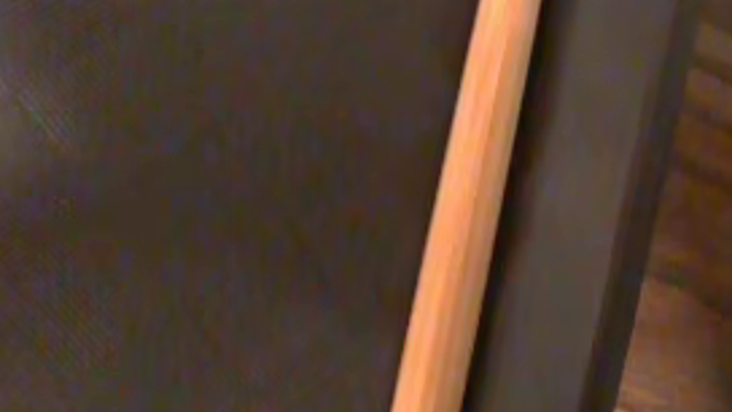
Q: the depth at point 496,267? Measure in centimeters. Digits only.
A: 11
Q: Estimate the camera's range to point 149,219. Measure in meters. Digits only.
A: 0.09
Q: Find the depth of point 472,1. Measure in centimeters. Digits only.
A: 10
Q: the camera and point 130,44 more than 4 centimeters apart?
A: Yes.
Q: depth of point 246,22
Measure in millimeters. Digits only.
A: 94
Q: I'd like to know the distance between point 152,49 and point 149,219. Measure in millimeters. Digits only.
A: 17
